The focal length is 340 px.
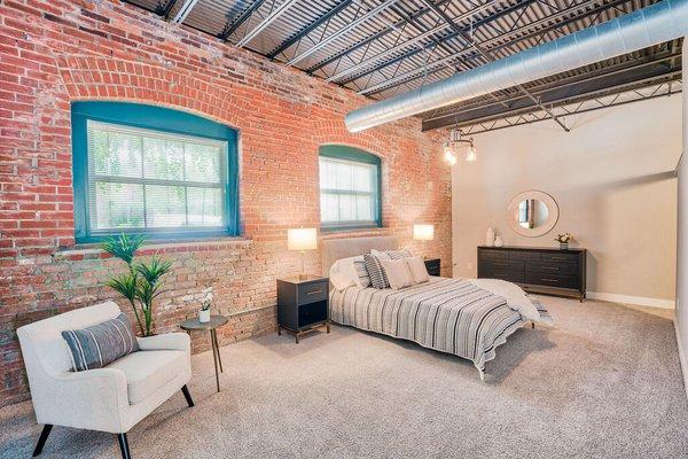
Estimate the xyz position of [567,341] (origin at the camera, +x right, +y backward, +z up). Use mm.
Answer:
(2735, -4184, -1371)

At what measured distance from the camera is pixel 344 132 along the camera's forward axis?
5.68 m

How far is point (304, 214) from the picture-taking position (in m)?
5.12

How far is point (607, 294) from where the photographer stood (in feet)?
20.4

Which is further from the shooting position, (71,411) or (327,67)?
(327,67)

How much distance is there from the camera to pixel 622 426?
250cm

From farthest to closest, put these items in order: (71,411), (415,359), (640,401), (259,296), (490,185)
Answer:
(490,185) > (259,296) > (415,359) > (640,401) > (71,411)

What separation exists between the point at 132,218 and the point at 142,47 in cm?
180

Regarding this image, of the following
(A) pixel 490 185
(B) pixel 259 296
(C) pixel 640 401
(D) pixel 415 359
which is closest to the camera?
(C) pixel 640 401

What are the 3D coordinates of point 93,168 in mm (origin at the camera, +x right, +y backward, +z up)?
(-2542, -3461, 622)

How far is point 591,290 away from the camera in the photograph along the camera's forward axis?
6.39m

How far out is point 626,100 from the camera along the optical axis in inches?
234

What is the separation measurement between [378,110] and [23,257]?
14.0 ft

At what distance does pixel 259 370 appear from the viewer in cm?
354

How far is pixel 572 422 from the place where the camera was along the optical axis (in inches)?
100

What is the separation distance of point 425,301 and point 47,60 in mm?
4433

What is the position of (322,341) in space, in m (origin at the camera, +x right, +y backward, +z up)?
(-0.27, -4.36, -1.43)

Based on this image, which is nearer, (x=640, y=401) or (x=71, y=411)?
(x=71, y=411)

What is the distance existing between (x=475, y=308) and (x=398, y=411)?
60.1 inches

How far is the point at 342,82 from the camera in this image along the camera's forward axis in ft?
18.4

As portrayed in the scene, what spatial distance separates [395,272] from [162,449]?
321 cm

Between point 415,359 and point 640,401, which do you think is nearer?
point 640,401

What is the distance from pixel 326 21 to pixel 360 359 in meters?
3.86
